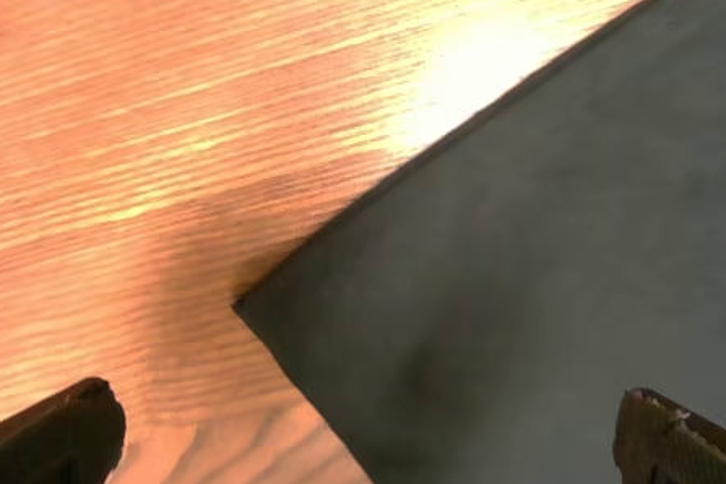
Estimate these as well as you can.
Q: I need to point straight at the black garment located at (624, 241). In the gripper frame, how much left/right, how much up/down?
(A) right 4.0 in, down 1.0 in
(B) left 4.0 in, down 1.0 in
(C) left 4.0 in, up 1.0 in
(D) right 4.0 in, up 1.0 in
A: A
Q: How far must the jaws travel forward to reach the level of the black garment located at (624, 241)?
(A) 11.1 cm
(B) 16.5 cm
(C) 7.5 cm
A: A
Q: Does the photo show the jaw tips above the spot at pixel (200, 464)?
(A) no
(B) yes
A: B
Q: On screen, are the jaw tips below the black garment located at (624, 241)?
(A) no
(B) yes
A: B
